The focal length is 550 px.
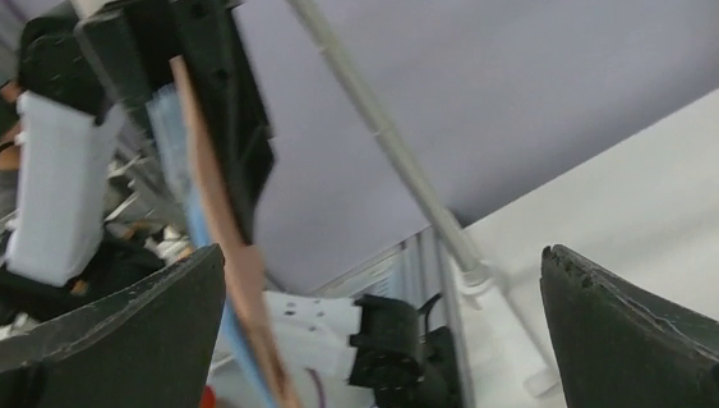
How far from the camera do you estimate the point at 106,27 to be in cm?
26.2

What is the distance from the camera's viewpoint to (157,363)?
0.11 meters

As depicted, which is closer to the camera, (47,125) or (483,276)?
(47,125)

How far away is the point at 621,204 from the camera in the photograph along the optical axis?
63.5cm

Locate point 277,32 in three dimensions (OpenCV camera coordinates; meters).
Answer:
(-0.102, -0.217, 0.699)

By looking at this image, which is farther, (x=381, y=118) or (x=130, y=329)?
(x=381, y=118)

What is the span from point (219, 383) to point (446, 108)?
0.57 meters

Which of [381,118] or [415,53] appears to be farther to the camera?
[415,53]

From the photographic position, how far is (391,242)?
87.8 cm

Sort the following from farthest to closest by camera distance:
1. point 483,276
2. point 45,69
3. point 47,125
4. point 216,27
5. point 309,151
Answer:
point 309,151
point 483,276
point 47,125
point 45,69
point 216,27

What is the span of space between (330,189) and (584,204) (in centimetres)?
35.9

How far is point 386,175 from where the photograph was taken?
0.81 m

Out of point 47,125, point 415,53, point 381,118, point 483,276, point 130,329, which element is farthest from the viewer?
point 415,53

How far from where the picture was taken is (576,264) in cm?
12.3

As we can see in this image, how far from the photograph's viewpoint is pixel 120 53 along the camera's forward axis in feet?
0.87

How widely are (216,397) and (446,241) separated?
49.2 cm

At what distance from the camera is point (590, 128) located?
2.431ft

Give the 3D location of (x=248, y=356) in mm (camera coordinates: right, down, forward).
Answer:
(-44, 61, 225)

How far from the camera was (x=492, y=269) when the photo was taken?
0.66 meters

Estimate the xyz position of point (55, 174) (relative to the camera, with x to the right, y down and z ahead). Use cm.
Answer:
(-22.8, -2.2, 42.5)

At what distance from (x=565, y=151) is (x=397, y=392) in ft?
1.40

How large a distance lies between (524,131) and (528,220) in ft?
0.41
